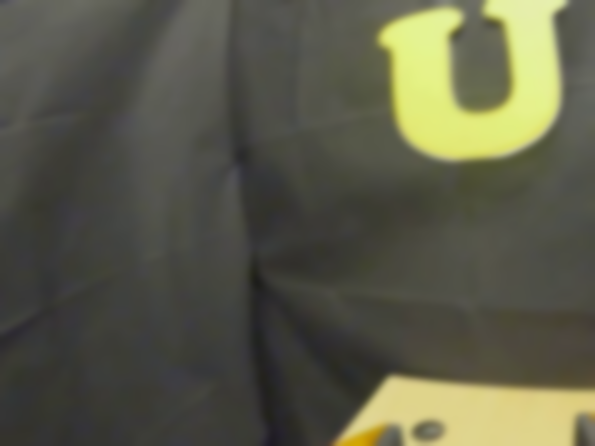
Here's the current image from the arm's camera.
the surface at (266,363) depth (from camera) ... 42.3 in
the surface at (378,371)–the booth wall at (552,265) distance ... 19.3 in
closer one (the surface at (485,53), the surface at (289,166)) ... the surface at (485,53)
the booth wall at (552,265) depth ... 20.2 in
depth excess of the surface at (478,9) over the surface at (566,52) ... 4.4 in
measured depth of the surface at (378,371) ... 31.9 in
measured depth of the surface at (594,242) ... 18.1 in
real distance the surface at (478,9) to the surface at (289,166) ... 22.4 in
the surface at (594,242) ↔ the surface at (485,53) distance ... 17.1 in
